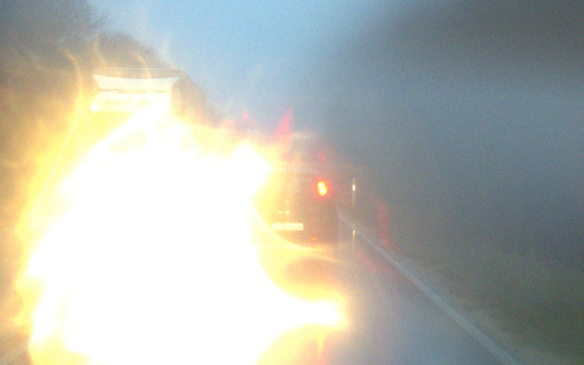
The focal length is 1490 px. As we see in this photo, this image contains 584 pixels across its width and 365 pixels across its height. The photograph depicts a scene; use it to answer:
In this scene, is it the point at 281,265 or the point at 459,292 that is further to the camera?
the point at 281,265

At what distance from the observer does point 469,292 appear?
57.2 ft

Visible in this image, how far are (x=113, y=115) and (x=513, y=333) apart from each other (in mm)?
28841

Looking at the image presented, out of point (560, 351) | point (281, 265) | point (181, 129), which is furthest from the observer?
point (181, 129)

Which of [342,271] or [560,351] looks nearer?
[560,351]

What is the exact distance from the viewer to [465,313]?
1536cm

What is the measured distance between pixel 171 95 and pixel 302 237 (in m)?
18.7

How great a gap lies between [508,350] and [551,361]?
1.18 ft

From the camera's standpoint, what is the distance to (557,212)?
39.6 metres

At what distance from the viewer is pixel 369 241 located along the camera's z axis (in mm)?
23137

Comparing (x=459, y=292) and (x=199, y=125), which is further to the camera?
(x=199, y=125)

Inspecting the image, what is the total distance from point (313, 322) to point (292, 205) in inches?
71.8

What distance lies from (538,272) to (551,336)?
21.4 feet

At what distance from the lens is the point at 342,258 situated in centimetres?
2311

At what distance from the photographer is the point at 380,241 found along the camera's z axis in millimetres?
23255

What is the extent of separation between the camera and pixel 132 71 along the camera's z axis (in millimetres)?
43378

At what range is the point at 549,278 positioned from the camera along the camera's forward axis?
61.1 ft

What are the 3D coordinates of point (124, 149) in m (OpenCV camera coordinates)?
(-4.59, -0.88, 40.76)

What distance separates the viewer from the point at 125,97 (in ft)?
135

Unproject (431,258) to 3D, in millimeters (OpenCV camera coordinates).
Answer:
(2171, 1172, 23179)

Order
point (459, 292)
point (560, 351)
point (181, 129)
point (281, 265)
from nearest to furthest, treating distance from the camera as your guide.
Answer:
point (560, 351) < point (459, 292) < point (281, 265) < point (181, 129)

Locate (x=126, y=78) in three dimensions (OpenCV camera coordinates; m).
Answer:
(-4.80, -3.01, 43.31)

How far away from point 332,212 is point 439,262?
73.4 inches
